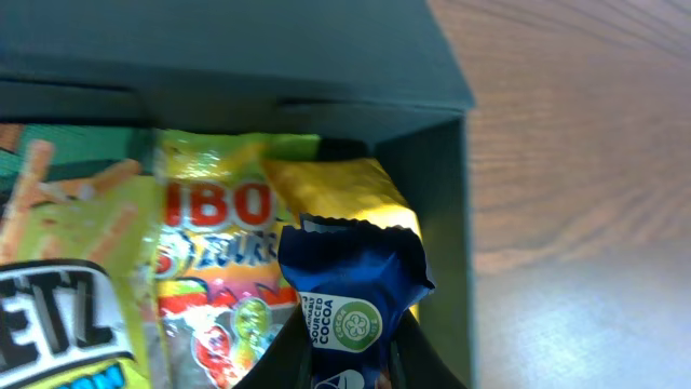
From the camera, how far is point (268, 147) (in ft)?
0.52

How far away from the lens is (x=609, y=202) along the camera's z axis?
1.043 ft

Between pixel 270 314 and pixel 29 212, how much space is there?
0.319 feet

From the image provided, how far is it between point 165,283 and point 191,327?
0.074ft

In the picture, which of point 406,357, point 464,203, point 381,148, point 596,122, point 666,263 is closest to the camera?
point 406,357

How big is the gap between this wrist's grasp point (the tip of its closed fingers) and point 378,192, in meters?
0.07

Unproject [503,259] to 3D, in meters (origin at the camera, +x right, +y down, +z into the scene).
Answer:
(0.115, 0.048, 0.259)

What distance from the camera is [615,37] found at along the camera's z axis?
326 mm

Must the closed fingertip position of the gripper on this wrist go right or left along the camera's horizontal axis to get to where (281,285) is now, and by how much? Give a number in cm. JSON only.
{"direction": "left", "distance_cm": 3.1}

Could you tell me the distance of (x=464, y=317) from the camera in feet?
0.47

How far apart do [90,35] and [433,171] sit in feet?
0.42

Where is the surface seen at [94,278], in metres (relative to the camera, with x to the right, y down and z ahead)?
(-0.076, 0.025, 0.104)

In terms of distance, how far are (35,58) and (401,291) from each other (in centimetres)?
10.0

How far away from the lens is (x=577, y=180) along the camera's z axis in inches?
11.71

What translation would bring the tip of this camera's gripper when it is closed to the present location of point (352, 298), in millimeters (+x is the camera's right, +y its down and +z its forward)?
(2, -13, -27)

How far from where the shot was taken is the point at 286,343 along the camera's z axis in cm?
6.8

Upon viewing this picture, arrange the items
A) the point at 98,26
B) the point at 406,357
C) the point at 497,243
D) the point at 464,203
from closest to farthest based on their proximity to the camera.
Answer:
the point at 406,357 → the point at 98,26 → the point at 464,203 → the point at 497,243

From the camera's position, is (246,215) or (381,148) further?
(381,148)

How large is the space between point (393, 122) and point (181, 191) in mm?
94

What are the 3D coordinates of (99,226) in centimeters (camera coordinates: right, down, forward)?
(-7.7, 1.0, 10.7)

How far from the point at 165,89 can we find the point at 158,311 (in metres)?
0.10

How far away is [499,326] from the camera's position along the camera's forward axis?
25.6cm

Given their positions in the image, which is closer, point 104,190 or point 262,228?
point 104,190

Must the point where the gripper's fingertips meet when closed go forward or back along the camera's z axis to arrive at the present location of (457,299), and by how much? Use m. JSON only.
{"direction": "forward", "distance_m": 0.052}

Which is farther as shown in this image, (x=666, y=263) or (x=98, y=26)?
(x=666, y=263)

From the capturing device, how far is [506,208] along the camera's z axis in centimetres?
26.1

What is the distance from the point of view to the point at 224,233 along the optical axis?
0.507 feet
